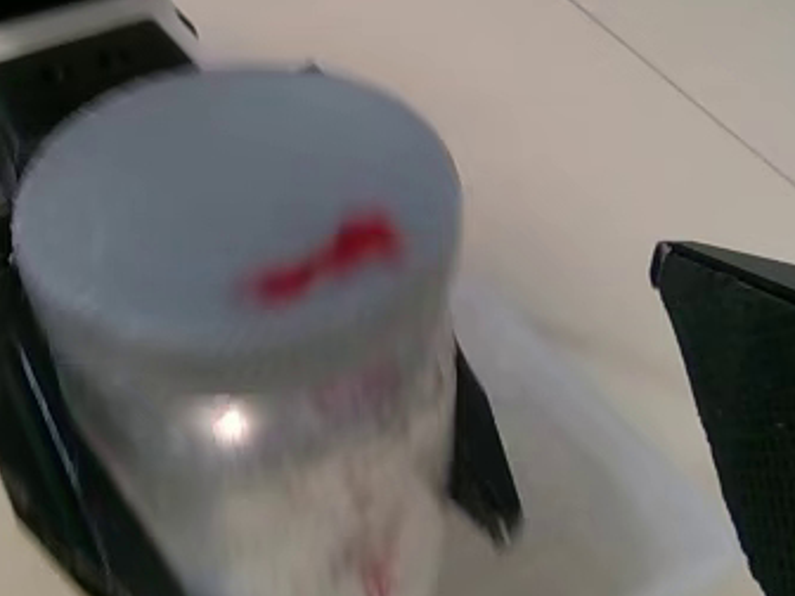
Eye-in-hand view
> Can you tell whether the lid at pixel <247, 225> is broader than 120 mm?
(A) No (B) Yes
A
